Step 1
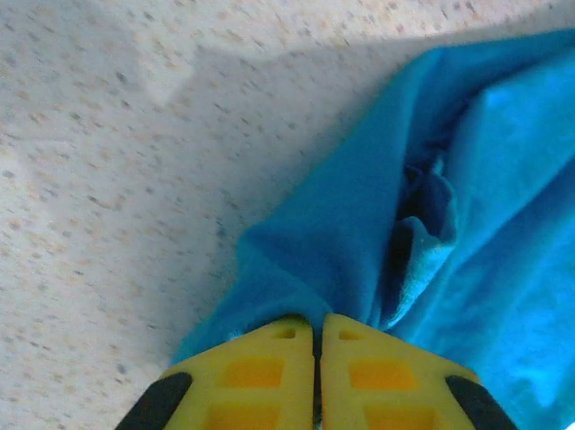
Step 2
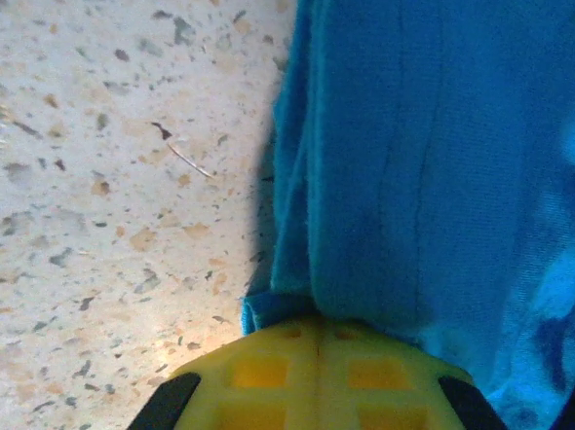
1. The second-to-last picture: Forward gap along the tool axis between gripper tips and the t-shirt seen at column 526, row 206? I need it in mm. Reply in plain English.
Looks like 112 mm.
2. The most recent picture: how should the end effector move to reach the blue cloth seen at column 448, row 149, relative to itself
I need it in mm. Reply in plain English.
About 26 mm right, 47 mm up and 5 mm forward.
